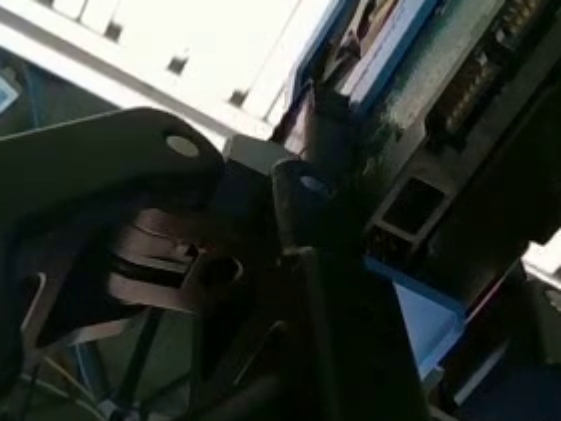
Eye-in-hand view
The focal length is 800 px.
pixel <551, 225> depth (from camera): 11.7 cm
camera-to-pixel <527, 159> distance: 11.2 cm
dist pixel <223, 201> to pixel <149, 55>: 36.5 cm
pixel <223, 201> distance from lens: 12.0 cm
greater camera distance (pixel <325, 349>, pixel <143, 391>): Pixel <143, 391>
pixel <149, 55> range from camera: 46.8 cm
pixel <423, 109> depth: 11.7 cm
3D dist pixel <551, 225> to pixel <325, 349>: 4.9 cm
